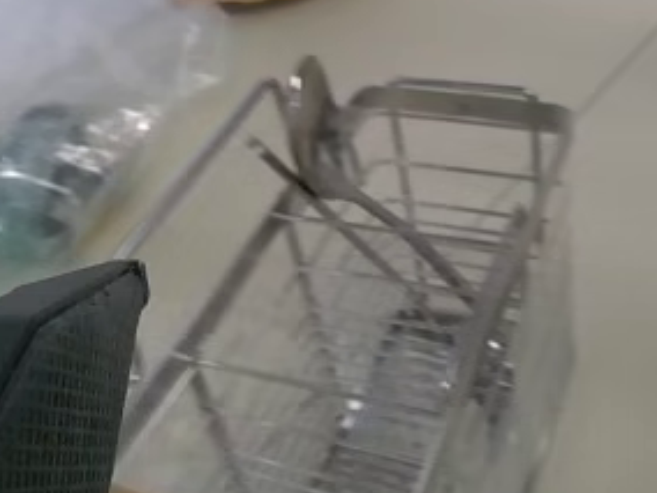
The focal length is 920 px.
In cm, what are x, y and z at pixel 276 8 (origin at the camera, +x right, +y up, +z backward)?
(-4.0, 18.4, -70.3)

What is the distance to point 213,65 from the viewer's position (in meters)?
0.600

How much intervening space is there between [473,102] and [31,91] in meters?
0.305

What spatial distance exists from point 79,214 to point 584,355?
0.911 ft

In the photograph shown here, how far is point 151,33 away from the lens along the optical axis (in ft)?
1.849

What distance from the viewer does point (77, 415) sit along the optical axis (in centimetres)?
8.3

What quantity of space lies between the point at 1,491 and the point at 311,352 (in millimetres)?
310

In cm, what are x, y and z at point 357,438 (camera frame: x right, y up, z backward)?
(1.2, -7.6, -36.3)

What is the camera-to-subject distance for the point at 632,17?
60.7cm

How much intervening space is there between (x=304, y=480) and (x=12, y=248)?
21.7 cm

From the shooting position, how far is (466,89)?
31.6 centimetres

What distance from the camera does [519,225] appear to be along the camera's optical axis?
27.6 cm

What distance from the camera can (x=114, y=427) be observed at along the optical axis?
3.70 inches

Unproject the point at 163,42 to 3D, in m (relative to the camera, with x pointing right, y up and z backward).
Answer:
(-0.102, 0.126, -0.568)

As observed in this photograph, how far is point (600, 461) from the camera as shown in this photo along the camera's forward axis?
35.5cm

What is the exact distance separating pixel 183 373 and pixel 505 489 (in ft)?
0.422

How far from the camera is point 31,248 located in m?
0.485
